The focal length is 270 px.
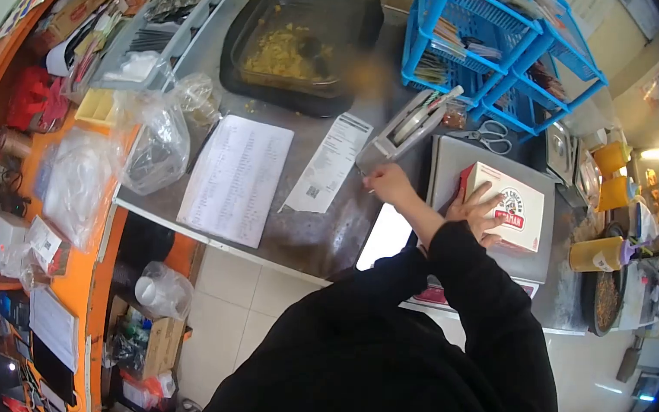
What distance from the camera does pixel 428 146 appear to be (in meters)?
0.52

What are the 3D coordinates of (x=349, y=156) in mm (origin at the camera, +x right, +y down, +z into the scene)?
(42, -100, 536)

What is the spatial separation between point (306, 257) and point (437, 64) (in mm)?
520

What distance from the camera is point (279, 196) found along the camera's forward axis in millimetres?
513

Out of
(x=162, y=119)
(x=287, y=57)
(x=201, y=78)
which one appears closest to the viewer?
(x=162, y=119)

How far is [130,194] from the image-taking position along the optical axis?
1.611 ft

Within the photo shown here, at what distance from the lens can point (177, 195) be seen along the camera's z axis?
0.50 m

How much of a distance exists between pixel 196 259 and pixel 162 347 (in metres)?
0.45

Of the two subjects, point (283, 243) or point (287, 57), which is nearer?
point (283, 243)

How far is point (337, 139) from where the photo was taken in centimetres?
53.8

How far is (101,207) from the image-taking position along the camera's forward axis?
46.8 cm

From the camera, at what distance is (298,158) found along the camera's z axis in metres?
0.53

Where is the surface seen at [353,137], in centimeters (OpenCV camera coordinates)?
(5.1, -14.1, 54.1)

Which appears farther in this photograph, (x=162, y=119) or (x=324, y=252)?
(x=324, y=252)

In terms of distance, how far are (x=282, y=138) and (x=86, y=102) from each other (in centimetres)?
58.7

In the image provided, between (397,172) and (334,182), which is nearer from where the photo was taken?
(397,172)

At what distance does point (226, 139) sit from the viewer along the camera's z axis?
517 mm

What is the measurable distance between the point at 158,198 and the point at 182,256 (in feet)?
2.31

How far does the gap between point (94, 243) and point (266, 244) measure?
456mm

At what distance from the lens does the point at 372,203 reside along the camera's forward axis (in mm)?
520

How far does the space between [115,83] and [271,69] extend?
0.39 metres

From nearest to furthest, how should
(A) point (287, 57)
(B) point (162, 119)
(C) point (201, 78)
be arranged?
1. (B) point (162, 119)
2. (C) point (201, 78)
3. (A) point (287, 57)

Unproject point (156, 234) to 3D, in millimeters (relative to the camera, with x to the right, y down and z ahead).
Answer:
(-821, 145, 1084)
